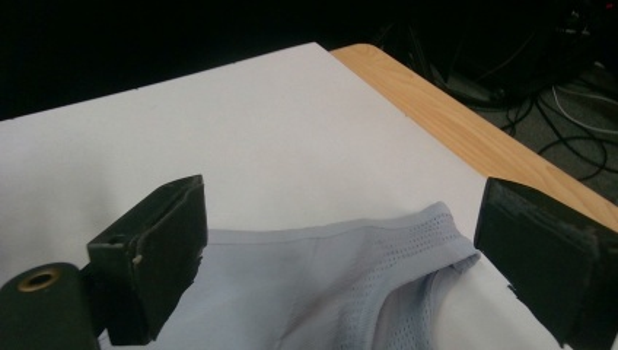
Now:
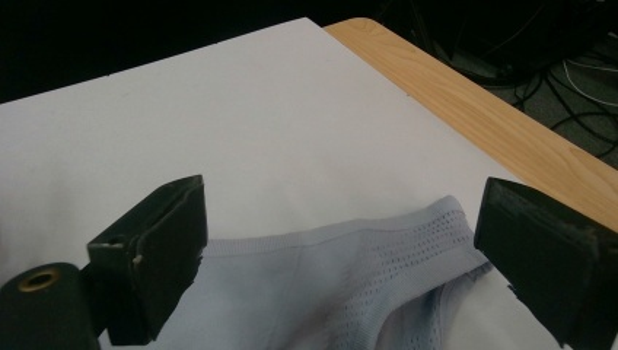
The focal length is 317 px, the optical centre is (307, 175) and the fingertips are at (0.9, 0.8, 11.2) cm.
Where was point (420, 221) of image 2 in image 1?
[415, 221]
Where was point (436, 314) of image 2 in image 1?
[427, 298]
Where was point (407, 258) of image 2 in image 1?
[404, 251]
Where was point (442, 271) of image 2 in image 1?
[433, 262]
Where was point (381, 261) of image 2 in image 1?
[382, 252]
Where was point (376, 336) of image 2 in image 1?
[378, 311]
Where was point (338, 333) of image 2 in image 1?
[346, 309]
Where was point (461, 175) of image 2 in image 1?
[451, 186]
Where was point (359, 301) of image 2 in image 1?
[364, 284]
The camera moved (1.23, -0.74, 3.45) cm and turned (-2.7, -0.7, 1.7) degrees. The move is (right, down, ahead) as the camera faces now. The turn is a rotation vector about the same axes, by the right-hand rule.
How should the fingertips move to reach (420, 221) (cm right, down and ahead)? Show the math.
Match in image 1: (415, 221)
Lens distortion: small
Corrected for the turn = (415, 221) rotated by (2.7, 0.7, -1.7) degrees = (420, 203)
Shift in y = 203 - 221 = -18 px
Pixels from centre = 203 - 175 = 28 px
Depth = (focal length × move down - pixels from centre × move ahead) / shift = (317 × (-0.74) - 28 × 3.45) / (-18) = (-234.58 - 96.6) / (-18) = -331.18 / (-18) = 18.4 cm
Right of the camera = (x - centre x) × depth / focal length = (420 - 307) × 18.4 / 317 = 6.6 cm
Down from the camera = (y - centre y) × depth / focal length = (221 - 175) × 18.4 / 317 = 2.7 cm
From the fingertips = (right, down, depth) - fingertips = (6.6, 2.7, 18.4) - (0.9, 0.8, 11.2) = (5.7, 1.9, 7.2) cm
Is that point where the fingertips would close? no
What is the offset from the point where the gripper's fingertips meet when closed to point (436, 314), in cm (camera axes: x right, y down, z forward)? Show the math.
Match in image 1: (427, 298)
Lens distortion: small
Corrected for the turn = (427, 298) rotated by (2.7, 0.7, -1.7) degrees = (433, 278)
Shift in y = 278 - 314 = -36 px
Pixels from centre = 278 - 175 = 103 px
Depth = (focal length × move down - pixels from centre × move ahead) / shift = (317 × (-0.74) - 103 × 3.45) / (-36) = (-234.58 - 355.35) / (-36) = -589.93 / (-36) = 16.4 cm
Right of the camera = (x - centre x) × depth / focal length = (436 - 307) × 16.4 / 317 = 6.7 cm
Down from the camera = (y - centre y) × depth / focal length = (314 - 175) × 16.4 / 317 = 7.2 cm
From the fingertips = (right, down, depth) - fingertips = (6.7, 7.2, 16.4) - (0.9, 0.8, 11.2) = (5.8, 6.4, 5.2) cm
Is that point where the fingertips would close? no
